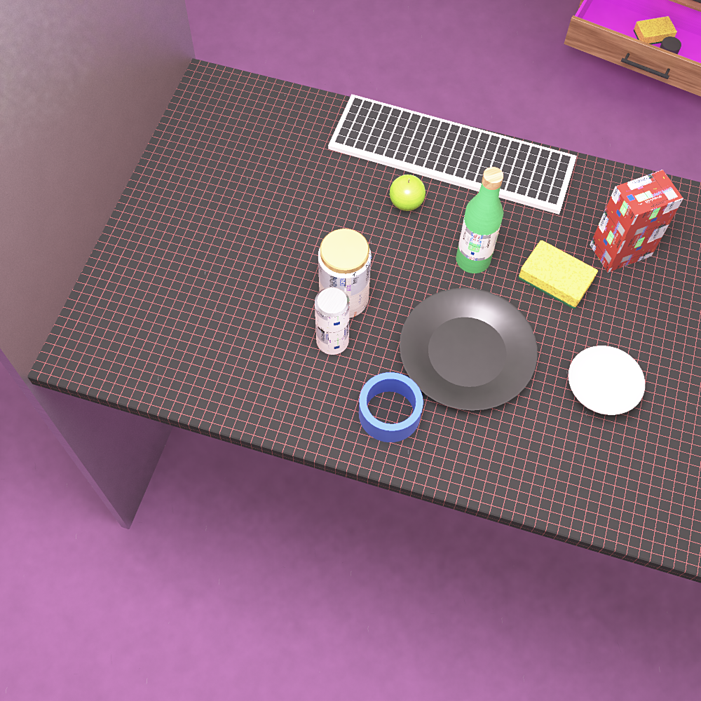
Prompt: What distance is the sponge at (557,274) from the camera at?
Response: about 1.54 metres

Prompt: I need to know: is the bottle at (481,224) nearer the camera than the spot at (523,582) is?
Response: yes

Prompt: Would you say the spot at (657,648) is behind the can at (332,320), depth-wise, from the camera's view?
Response: yes

Prompt: How far do you reckon the spot at (605,662) is from the bottle at (481,224)?
Response: about 1.17 metres

